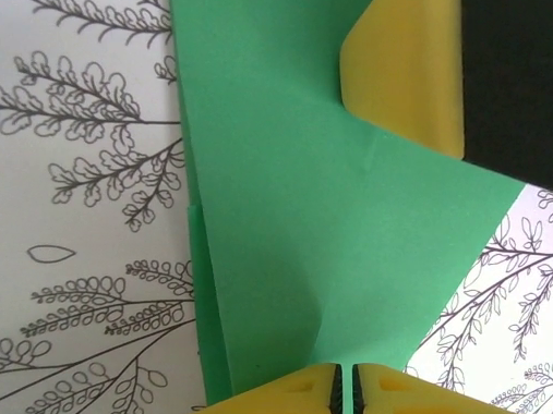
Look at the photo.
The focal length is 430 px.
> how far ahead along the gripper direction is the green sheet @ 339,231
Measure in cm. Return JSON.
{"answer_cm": 2.2}
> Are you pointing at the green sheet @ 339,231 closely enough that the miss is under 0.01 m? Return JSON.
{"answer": false}
